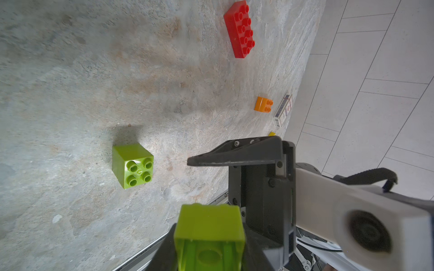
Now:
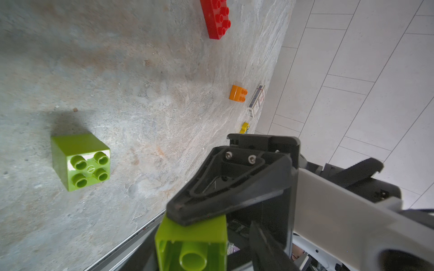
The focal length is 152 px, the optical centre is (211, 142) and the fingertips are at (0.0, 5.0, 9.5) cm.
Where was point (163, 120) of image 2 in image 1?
[193, 132]
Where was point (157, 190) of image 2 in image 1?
[186, 194]
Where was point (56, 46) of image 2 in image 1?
[121, 80]
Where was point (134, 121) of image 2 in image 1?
[170, 133]
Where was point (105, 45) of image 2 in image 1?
[152, 74]
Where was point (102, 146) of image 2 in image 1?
[148, 153]
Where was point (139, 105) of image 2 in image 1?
[175, 120]
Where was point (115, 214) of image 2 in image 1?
[152, 213]
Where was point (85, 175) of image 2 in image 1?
[135, 176]
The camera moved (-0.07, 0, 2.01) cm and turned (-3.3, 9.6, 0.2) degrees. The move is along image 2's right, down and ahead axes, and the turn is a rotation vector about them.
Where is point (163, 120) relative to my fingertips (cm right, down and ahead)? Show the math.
Match in image 1: (193, 132)
Lens distortion: small
Without the rotation = (193, 132) rotated by (3.3, -9.6, -0.2) degrees = (166, 123)
Shift in x = 166 - 163 = 3 px, too small to triangulate
Depth ≈ 22.2 cm
Right of the camera ≈ -7.0 cm
Down from the camera ≈ -3.0 cm
Offset = (right, down, depth) - fingertips = (-7.0, -3.0, 22.2) - (0.0, 5.0, 9.5) = (-7.0, -8.0, 12.7) cm
Would the fingertips close on that exact spot? no
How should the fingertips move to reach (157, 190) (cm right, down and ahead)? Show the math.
Match in image 1: (186, 194)
Lens distortion: small
Without the rotation = (186, 194) rotated by (3.3, -9.6, -0.2) degrees = (160, 186)
Shift in y = 186 - 190 = -4 px, too small to triangulate
Depth ≈ 27.2 cm
Right of the camera ≈ -9.7 cm
Down from the camera ≈ 8.0 cm
Offset = (right, down, depth) - fingertips = (-9.7, 8.0, 27.2) - (0.0, 5.0, 9.5) = (-9.7, 3.0, 17.7) cm
Would the fingertips close on that exact spot? no
